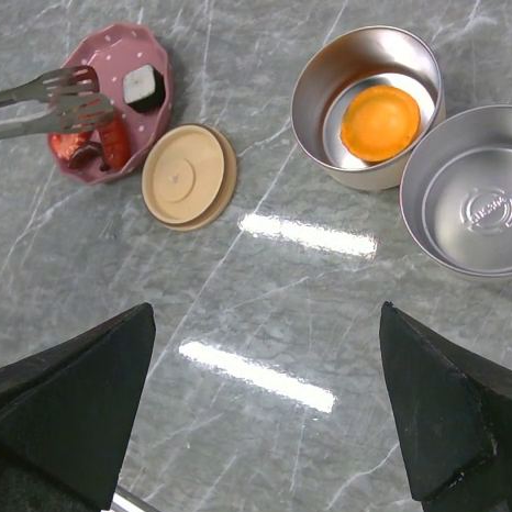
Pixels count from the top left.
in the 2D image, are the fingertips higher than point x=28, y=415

yep

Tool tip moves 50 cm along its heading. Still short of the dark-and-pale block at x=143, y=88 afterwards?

nope

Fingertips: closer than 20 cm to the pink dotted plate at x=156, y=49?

nope

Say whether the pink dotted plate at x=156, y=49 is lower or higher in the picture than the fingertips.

higher

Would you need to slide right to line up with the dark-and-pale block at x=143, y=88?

nope

